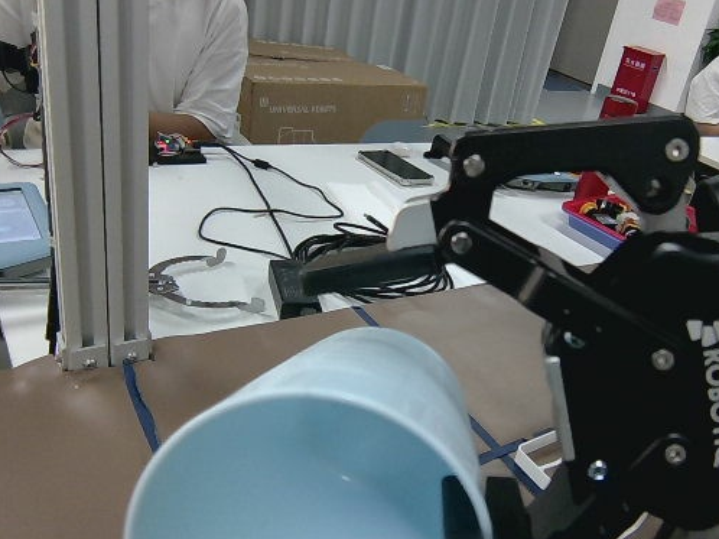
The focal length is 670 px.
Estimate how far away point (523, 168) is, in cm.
16.5
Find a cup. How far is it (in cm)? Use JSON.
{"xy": [305, 477], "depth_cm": 20.2}
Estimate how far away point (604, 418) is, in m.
0.17
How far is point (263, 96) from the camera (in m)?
2.79
